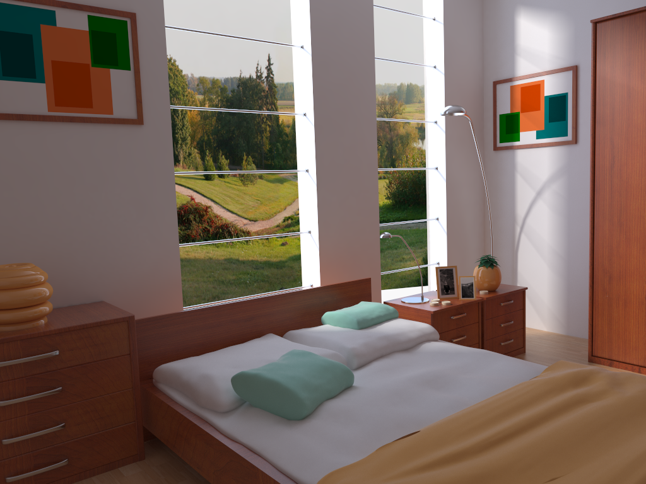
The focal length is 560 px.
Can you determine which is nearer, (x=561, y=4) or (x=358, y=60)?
(x=358, y=60)

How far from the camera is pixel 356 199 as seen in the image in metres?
3.55

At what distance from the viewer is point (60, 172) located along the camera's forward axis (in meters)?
2.47

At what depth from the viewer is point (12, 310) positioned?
2.09 metres

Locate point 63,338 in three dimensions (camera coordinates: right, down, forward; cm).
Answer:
(-99, 37, 213)

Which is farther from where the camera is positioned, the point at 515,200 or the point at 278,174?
the point at 278,174

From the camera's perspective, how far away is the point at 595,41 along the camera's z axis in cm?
317

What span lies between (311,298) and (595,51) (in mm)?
2134

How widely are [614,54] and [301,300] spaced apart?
7.19 ft

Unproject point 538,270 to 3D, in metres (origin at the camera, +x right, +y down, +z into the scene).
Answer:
(1.57, 0.20, 4.08)

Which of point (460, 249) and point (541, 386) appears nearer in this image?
point (541, 386)

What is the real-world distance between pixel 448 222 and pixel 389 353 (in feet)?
5.72

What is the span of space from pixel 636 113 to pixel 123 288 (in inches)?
111

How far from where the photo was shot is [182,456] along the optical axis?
7.05 feet

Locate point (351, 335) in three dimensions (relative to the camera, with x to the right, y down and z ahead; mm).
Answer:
(137, 446, 2662)

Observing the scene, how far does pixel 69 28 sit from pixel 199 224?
2.80 m

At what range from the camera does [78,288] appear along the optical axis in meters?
2.54

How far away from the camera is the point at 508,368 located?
2.39 m

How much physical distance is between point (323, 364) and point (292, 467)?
60cm

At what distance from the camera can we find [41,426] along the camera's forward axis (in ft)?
6.89

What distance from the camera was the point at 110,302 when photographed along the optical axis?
263 cm

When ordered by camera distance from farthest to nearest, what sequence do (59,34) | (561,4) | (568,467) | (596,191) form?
(561,4), (596,191), (59,34), (568,467)

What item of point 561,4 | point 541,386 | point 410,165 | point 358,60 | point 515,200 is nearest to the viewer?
point 541,386
